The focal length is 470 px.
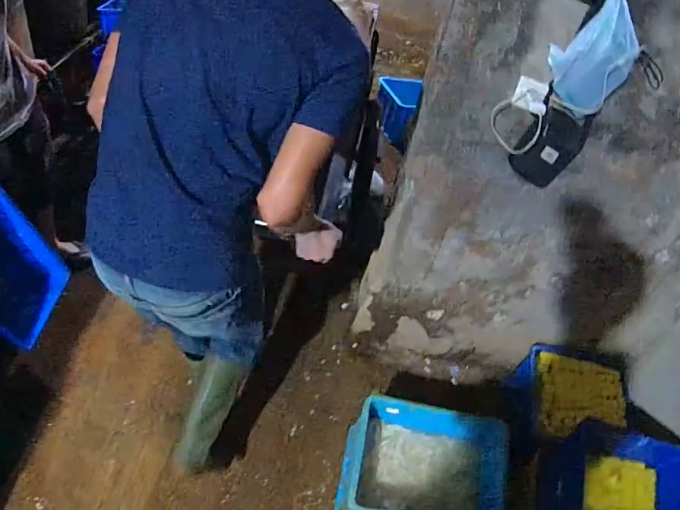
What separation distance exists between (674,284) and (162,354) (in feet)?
5.815

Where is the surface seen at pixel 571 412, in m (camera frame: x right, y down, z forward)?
(0.813, 0.490, 1.405)

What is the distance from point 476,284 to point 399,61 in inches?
101.18

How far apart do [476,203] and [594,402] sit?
2.904ft

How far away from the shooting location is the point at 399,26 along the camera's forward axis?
4.673m

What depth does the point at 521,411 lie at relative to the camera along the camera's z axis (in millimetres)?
1279

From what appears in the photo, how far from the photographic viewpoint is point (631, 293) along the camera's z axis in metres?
1.301

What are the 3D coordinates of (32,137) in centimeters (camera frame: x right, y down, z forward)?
(-95.4, -42.5, 124.2)

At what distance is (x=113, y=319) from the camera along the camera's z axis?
162.6 cm

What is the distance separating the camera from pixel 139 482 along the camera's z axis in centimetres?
122.2

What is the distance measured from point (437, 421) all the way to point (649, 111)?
3.554ft

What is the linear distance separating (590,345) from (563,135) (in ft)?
2.734

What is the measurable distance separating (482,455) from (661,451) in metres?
0.602

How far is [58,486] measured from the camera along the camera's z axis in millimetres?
1135

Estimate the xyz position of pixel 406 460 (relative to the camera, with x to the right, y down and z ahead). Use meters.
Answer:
(0.223, 0.625, 1.356)

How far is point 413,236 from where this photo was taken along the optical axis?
134.2cm

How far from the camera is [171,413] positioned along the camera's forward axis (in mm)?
1409

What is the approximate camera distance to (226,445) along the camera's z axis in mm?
1348
